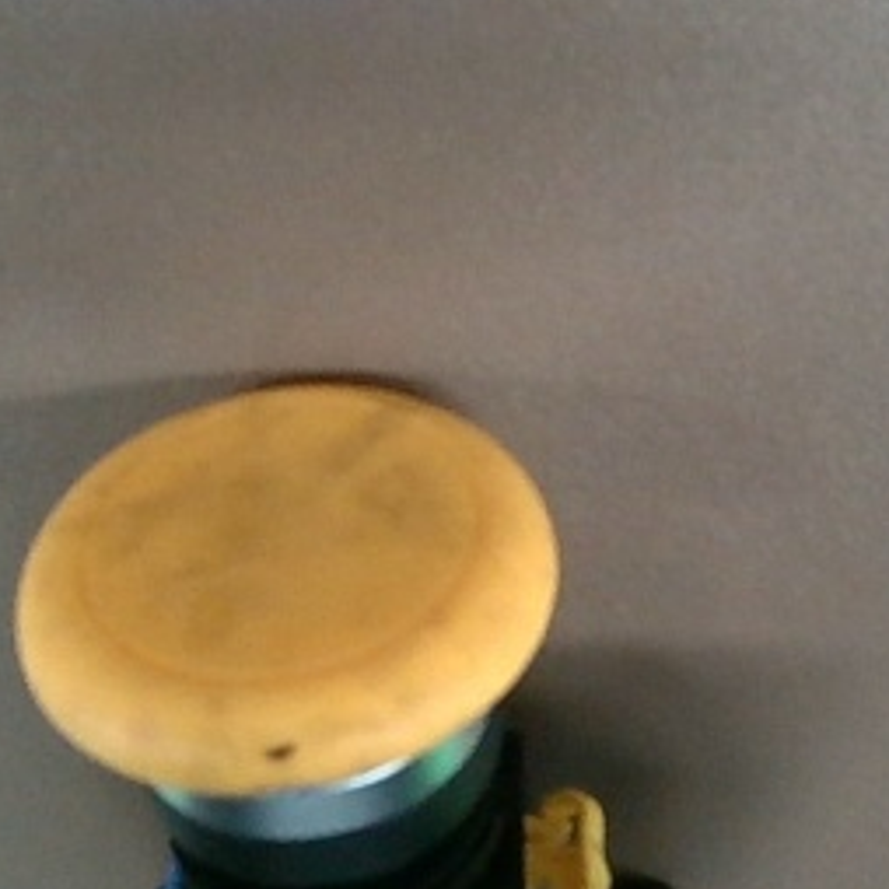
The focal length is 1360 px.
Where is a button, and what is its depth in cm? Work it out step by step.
Location: (288, 589)
Endpoints: (21, 671), (543, 508)
Size in the image = sqrt((543 - 21)^2 + (671 - 508)^2) = 547 px
Actual size: about 3.7 cm
Distance from the camera = focal length * actual size / size in the image = 1360 * 3.7 / 547 = 9.2 cm
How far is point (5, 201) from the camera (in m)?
0.097
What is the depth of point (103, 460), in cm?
10.0
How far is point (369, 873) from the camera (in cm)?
10.7
